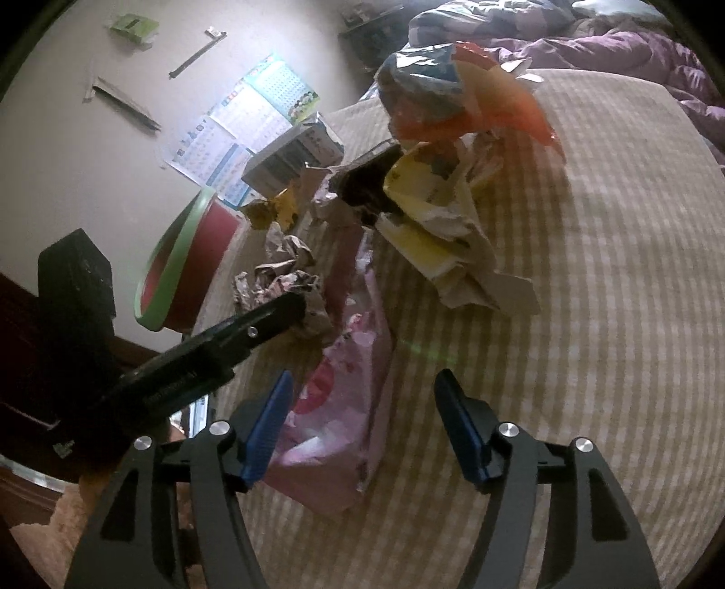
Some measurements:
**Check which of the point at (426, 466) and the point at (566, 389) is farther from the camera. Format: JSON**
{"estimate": "point at (426, 466)"}

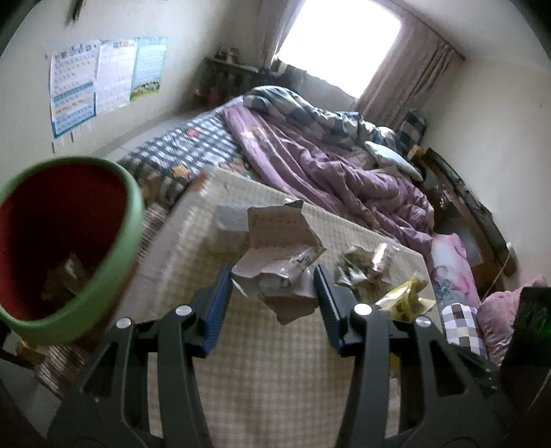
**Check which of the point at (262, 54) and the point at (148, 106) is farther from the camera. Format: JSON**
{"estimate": "point at (262, 54)"}

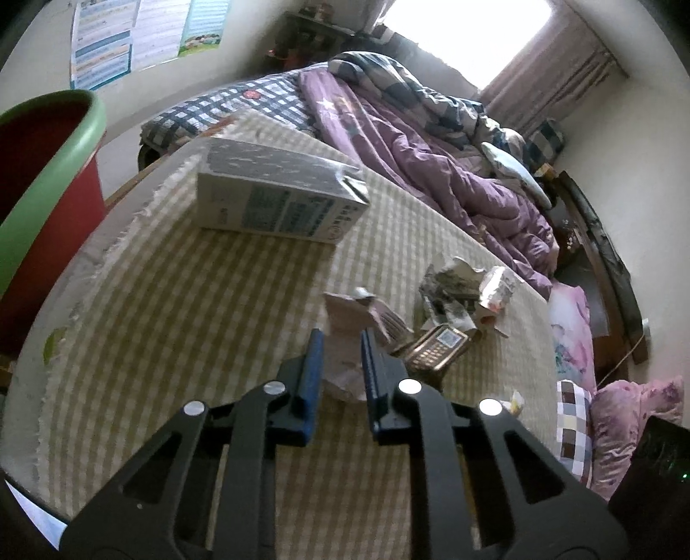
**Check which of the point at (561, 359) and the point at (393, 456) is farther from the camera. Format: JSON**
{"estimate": "point at (561, 359)"}

